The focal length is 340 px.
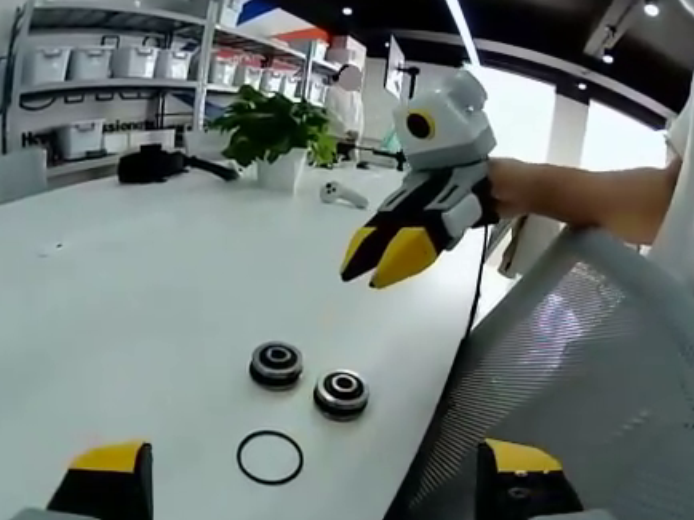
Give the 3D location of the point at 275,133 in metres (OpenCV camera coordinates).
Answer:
(-0.188, -0.347, 0.863)

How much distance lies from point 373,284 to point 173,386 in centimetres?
17.5

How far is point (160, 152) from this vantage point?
943 mm

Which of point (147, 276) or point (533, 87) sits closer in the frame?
point (147, 276)

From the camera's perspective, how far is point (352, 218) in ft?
2.533

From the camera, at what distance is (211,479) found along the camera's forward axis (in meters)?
0.164

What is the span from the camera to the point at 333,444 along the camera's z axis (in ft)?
0.693

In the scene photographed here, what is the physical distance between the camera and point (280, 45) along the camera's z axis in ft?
9.706

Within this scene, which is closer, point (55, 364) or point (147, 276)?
point (55, 364)

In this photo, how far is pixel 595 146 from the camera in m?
4.284

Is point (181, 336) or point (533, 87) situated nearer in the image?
point (181, 336)

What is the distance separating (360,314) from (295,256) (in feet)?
0.559

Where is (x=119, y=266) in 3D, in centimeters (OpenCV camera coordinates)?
(-31.2, 0.2, 39.1)

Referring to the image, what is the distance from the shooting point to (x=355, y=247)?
260 millimetres

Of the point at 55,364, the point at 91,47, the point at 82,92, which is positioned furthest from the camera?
the point at 82,92

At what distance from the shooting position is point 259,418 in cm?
22.1

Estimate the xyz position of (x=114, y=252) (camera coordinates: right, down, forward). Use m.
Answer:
(-0.353, -0.021, 0.429)

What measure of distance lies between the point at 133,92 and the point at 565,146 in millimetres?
5882

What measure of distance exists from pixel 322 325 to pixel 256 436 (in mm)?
157

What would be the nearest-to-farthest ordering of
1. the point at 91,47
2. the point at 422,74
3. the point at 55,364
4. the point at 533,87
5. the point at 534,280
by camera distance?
the point at 55,364, the point at 534,280, the point at 91,47, the point at 533,87, the point at 422,74

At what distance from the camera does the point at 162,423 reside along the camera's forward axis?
0.634ft

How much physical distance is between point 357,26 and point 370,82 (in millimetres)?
1190

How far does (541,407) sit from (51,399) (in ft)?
1.233
